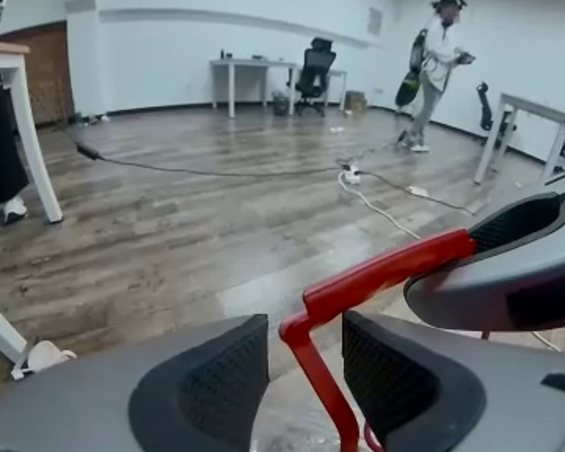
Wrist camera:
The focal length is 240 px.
Measure the spot at (330, 121) to the spot at (397, 201), straight line. Measure in m. Digits only.
2.32
Say how far the spot at (160, 105) is from the spot at (371, 65). Measure in m. Digits only.
4.49
How far apart, point to point, are the spot at (151, 283) and the spot at (228, 167)? Measure in m. Digits only.
0.98
In this image, which is closer: the spot at (371, 65) or the spot at (228, 167)?
spot at (228, 167)
i need the depth for the spot at (151, 283)
Measure in m. Digits only.
0.72
If you measured from the camera, would the spot at (160, 105) or the spot at (397, 201) be closer?
spot at (397, 201)
Depth check: which is nearer the camera, the spot at (330, 121) or the spot at (435, 94)?
spot at (435, 94)
